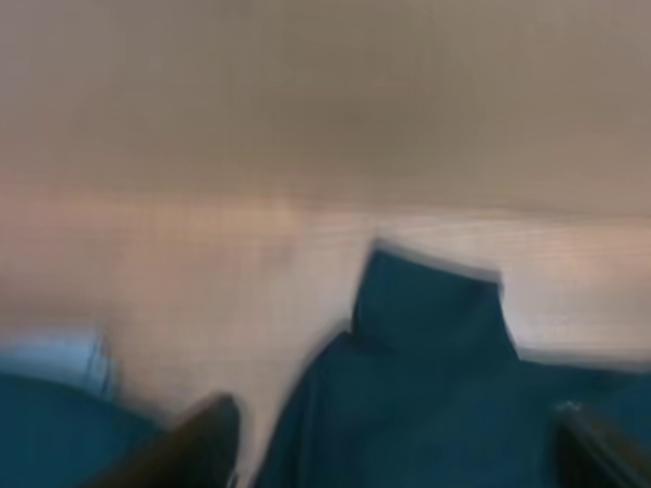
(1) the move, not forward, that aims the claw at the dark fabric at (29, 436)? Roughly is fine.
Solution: Left: 10 inches, then down: 8 inches
